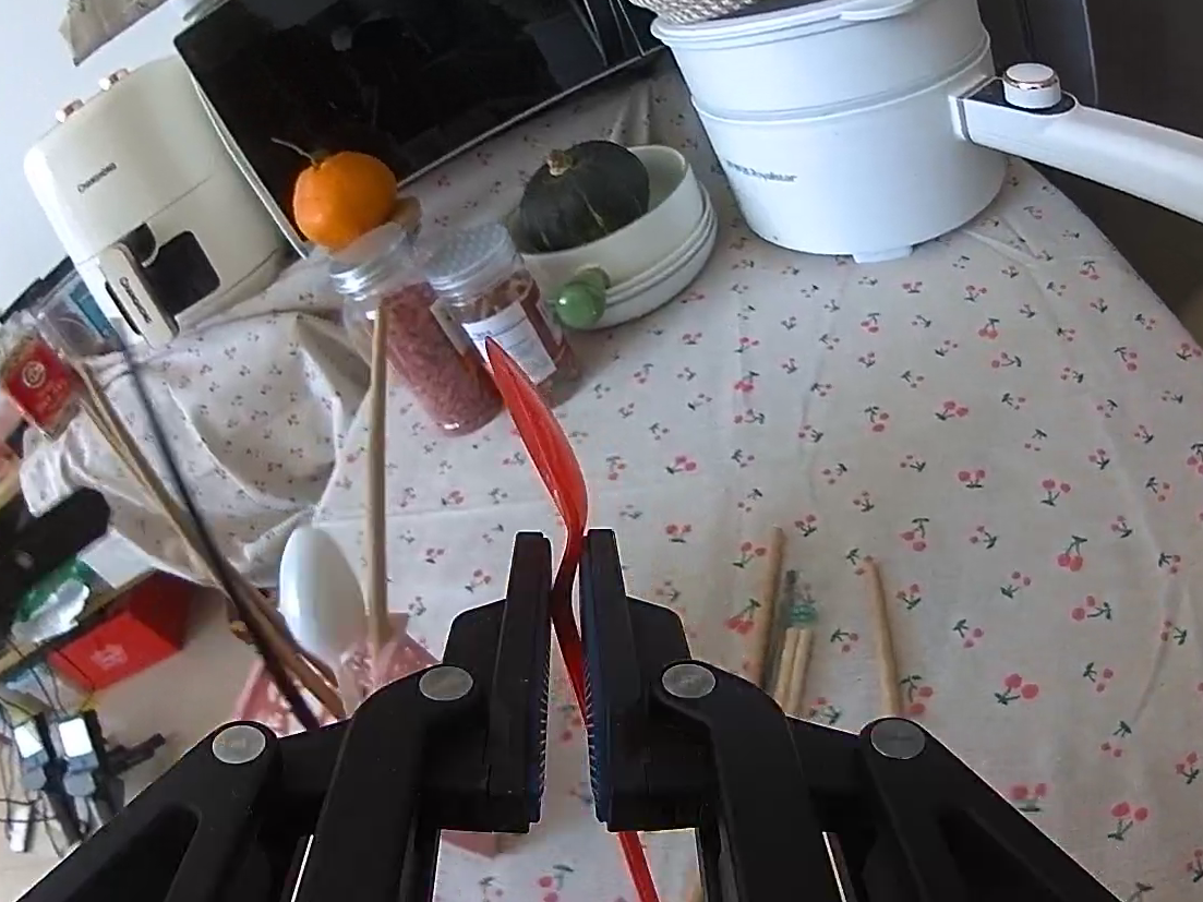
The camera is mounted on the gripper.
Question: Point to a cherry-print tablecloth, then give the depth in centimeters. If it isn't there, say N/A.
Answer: (x=1056, y=486), 24 cm

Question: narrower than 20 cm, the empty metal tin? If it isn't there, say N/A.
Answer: N/A

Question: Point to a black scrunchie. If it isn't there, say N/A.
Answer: N/A

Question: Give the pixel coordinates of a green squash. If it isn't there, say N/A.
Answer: (x=587, y=196)

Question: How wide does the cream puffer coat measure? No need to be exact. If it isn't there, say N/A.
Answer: N/A

